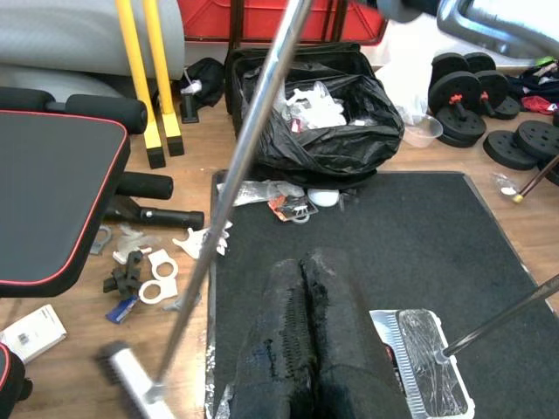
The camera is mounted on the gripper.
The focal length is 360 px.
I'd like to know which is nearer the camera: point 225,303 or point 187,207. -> point 225,303
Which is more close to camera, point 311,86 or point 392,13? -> point 392,13
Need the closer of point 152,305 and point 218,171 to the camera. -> point 152,305
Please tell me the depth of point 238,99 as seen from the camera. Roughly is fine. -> 100 cm
